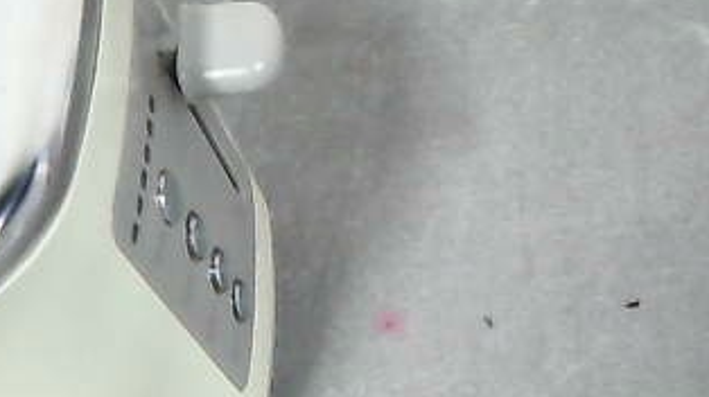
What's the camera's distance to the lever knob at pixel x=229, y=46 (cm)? 27.6
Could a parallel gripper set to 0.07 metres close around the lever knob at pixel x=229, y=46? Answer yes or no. Yes
